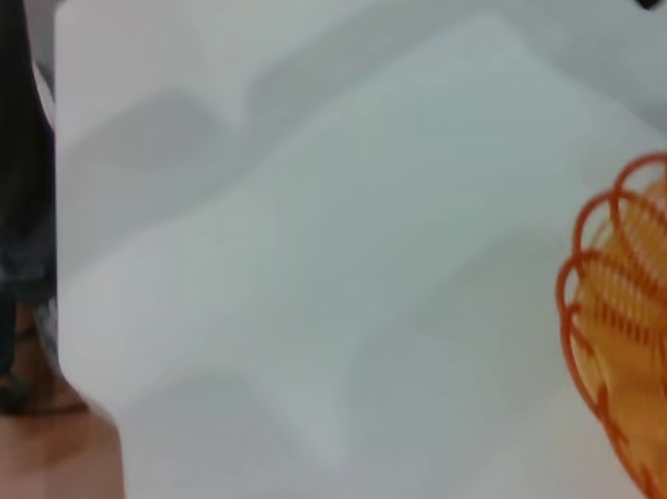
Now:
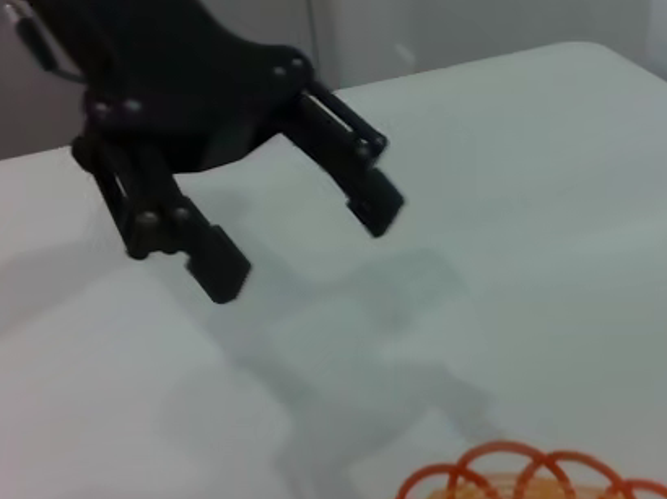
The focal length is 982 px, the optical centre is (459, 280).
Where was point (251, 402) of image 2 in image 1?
[465, 133]
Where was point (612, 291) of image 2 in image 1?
out of view
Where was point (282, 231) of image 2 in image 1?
out of view
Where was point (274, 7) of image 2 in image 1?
out of view
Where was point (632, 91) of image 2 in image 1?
out of view
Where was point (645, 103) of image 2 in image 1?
out of view
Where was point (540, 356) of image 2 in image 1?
out of view
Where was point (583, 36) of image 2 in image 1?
out of view
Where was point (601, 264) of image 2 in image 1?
out of view
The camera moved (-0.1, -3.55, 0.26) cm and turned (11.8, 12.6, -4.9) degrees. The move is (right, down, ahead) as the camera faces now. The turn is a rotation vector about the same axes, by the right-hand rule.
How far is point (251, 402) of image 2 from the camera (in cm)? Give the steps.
Match in image 1: (465, 133)
Lens distortion: small
Without the rotation = (465, 133) rotated by (-11.8, -12.6, 4.9) degrees = (250, 328)
Shift in y = 328 − 402 = -74 px
Pixels from centre = 328 − 280 = 48 px
Depth = (focal length × move down − pixels from centre × move ahead) ÷ shift = (982 × (-3.55) − 48 × 0.26) ÷ (-74) = (-3486.1 − 12.48) ÷ (-74) = -3498.58 ÷ (-74) = 47.3 cm
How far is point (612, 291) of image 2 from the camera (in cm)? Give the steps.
Match in image 1: out of view, so can't triangulate
Depth ≈ 54.4 cm
